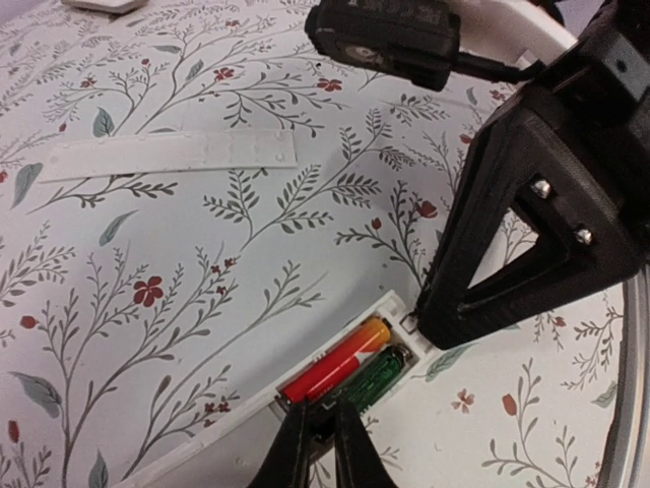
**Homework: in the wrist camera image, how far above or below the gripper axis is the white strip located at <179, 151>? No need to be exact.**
Up by 6cm

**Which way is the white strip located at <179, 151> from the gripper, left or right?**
Left

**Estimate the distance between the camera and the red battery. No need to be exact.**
Around 11cm

